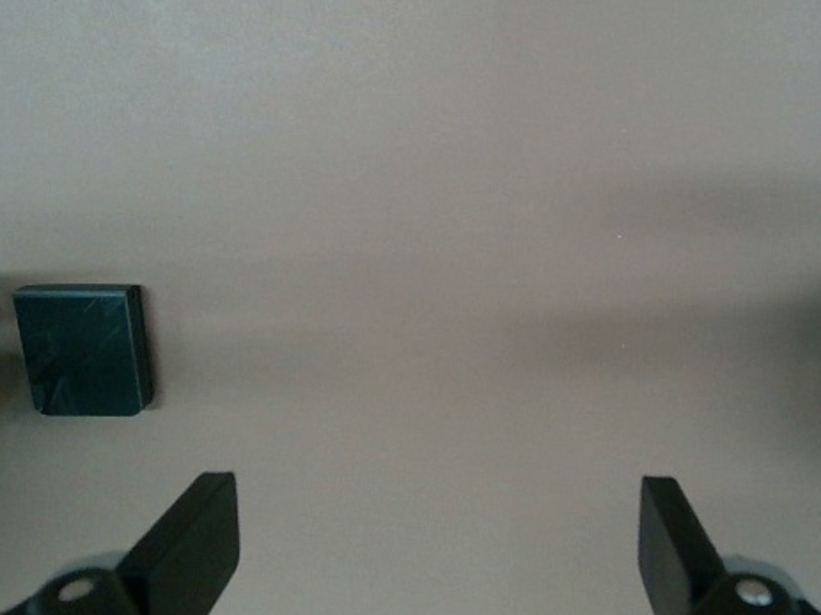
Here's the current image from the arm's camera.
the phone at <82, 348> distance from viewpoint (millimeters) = 426
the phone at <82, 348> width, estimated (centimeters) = 7.7
